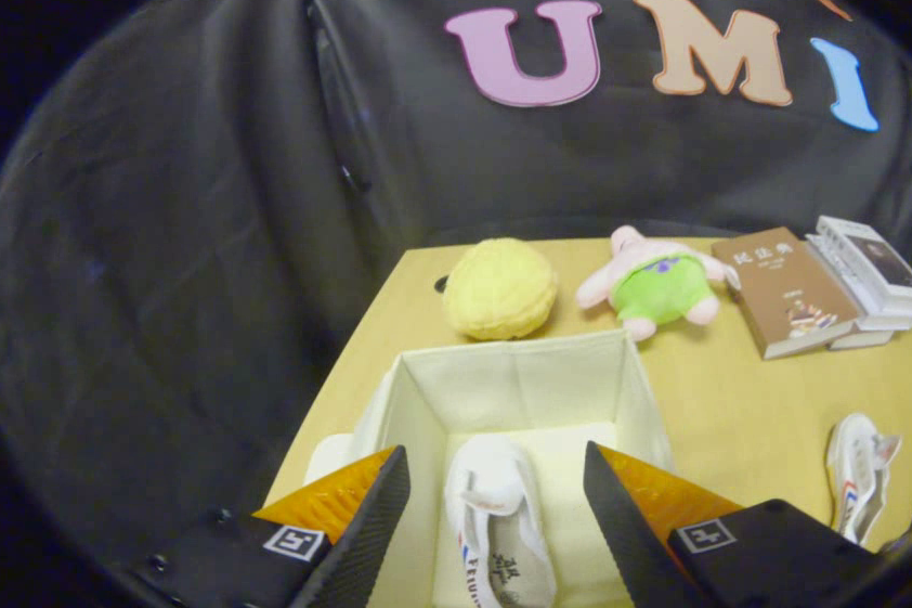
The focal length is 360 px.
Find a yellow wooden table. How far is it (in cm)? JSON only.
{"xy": [754, 402], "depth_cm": 34.4}
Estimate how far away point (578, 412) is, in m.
0.338
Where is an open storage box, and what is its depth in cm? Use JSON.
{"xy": [633, 392], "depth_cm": 25.9}
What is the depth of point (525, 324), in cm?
45.8
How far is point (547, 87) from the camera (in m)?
0.585
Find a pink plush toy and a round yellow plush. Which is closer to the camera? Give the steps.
Pink plush toy: at (658, 283), depth ≈ 40.9 cm
Round yellow plush: at (499, 288), depth ≈ 46.9 cm
Depths: 40.9 < 46.9
Closer: pink plush toy
